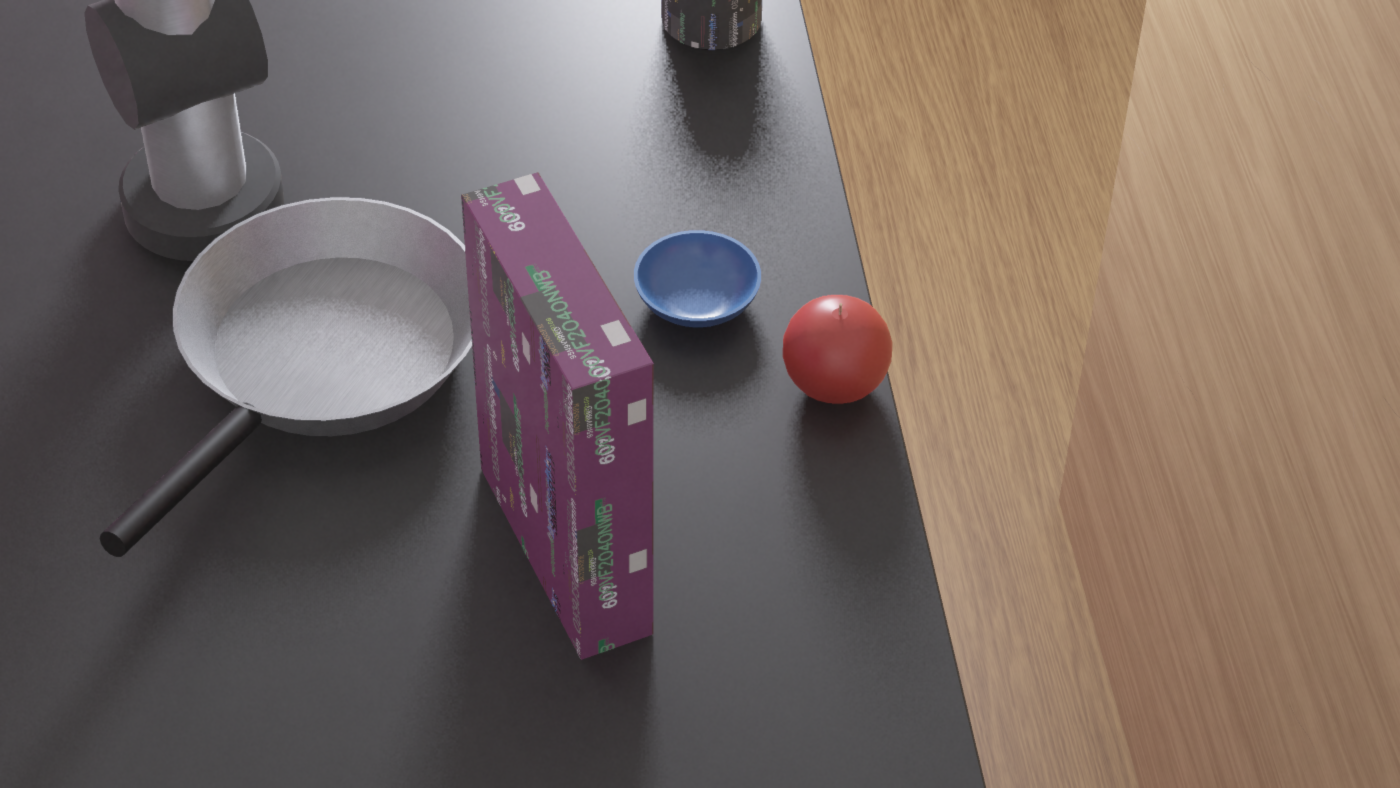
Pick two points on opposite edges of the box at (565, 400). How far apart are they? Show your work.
Real size ~ 33.2 cm
Endpoints: (550, 192), (584, 657)
Size in the image = sqrt((584 - 550)**2 + (657 - 192)**2) = 466 px
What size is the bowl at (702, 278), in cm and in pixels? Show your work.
Real size ~ 10.0 cm
Endpoints: (634, 278), (760, 278)
Size in the image = 760 - 634 = 126 px
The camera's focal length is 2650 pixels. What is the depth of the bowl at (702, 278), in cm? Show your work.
Distance = focal length * real size / size in the image = 2650 * 10.0 / 126 = 210.3 cm
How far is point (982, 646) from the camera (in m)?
2.95
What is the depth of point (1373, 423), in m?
2.02
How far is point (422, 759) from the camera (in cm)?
181.6
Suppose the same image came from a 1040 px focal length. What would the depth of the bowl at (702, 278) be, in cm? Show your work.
Distance = focal length * real size / size in the image = 1040 * 10.0 / 126 = 82.5 cm
